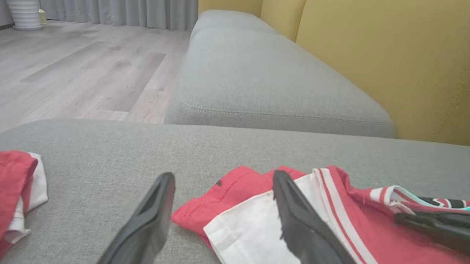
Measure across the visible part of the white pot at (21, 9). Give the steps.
Physical size ≈ 29.0 cm
Opposite edges: (10, 11), (39, 8)
Size in pixels = √((39 − 10)² + (11 − 8)²) = 29 px
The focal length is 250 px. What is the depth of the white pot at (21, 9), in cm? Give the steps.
Distance from the camera = focal length × physical size / size in pixels = 250 × 29.0 / 29 = 250.0 cm
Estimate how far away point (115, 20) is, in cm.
336.3
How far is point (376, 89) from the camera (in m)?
0.729
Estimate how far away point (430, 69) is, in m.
0.557
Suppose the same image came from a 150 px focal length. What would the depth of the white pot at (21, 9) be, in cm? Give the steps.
Distance from the camera = focal length × physical size / size in pixels = 150 × 29.0 / 29 = 150.0 cm
